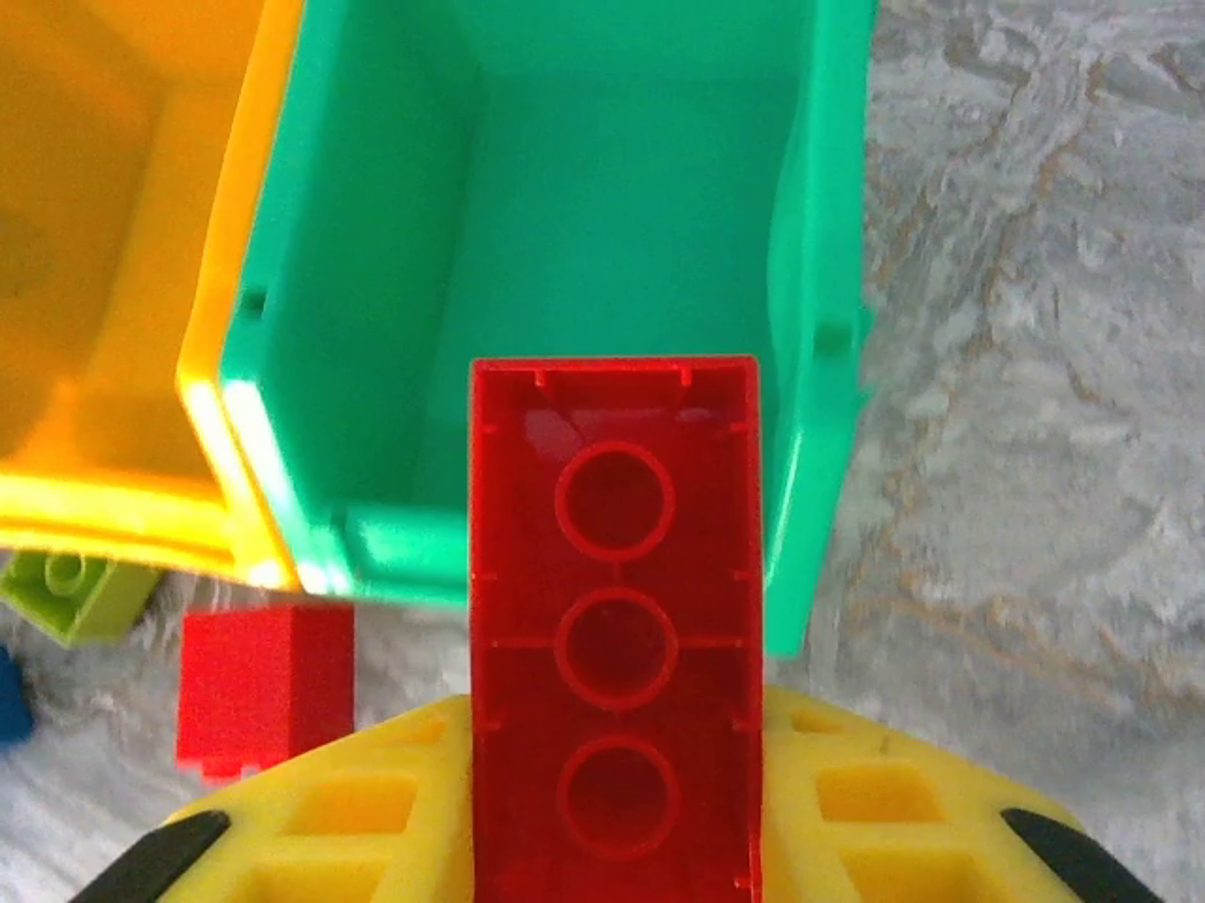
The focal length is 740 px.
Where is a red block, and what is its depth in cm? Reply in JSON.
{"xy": [616, 475], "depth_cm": 8.1}
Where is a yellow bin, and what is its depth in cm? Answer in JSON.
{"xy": [140, 108], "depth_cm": 25.3}
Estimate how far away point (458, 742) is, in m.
0.078
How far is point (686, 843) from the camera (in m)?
0.078
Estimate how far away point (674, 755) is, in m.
0.078
